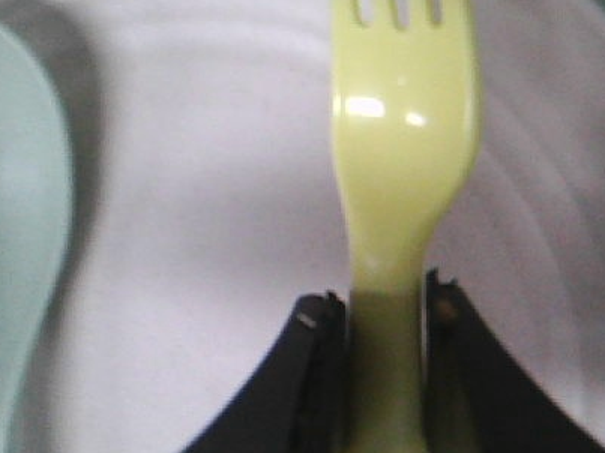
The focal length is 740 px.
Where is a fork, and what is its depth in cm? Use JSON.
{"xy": [406, 108], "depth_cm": 11.4}
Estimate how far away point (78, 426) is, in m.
0.178
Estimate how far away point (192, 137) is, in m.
0.170
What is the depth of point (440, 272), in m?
0.167
